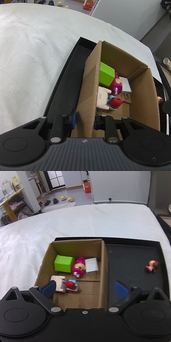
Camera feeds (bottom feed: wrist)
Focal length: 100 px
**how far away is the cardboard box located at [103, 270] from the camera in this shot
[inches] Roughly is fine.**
Roughly 7 inches from the viewpoint.

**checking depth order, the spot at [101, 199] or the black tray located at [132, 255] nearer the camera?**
The black tray located at [132, 255], it seems.

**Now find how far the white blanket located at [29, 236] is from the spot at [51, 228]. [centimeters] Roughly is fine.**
Somewhere around 13 centimeters.

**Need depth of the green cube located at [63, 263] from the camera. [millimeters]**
251 millimeters, roughly.

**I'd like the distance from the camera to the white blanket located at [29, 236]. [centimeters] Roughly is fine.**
Maybe 46 centimeters.

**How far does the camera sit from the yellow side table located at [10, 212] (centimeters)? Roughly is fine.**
Maybe 76 centimeters.

